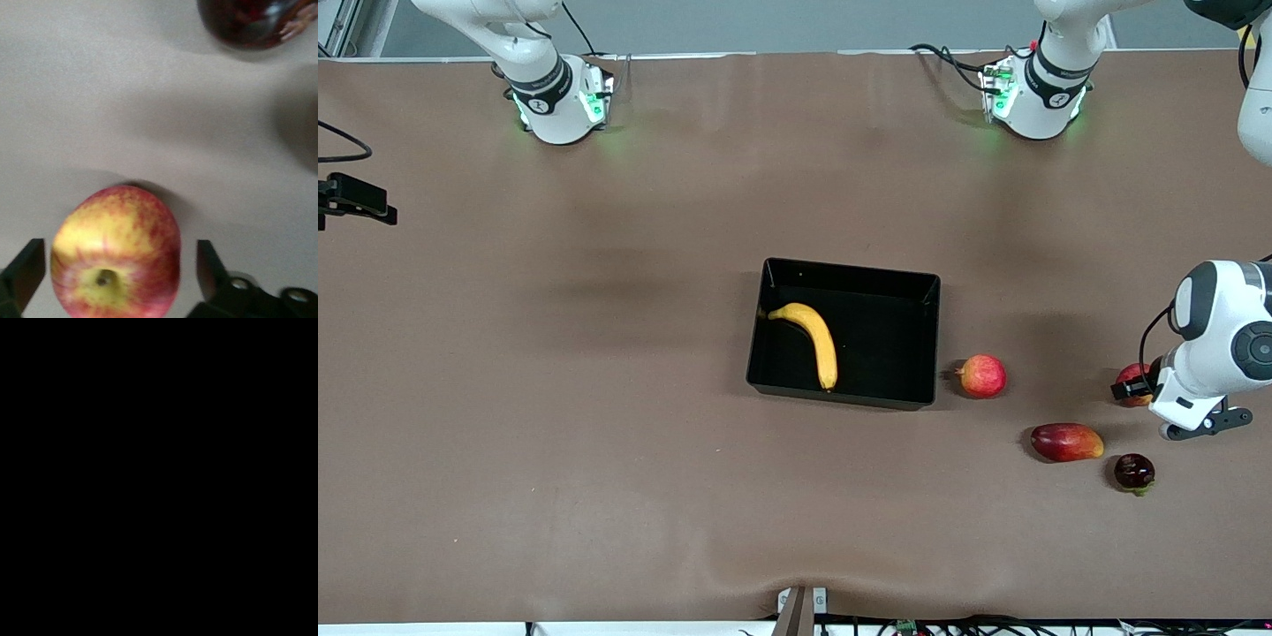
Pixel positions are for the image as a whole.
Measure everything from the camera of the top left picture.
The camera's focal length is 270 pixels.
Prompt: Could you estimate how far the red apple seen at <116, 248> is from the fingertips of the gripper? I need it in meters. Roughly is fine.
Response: Around 0.04 meters, I'd say.

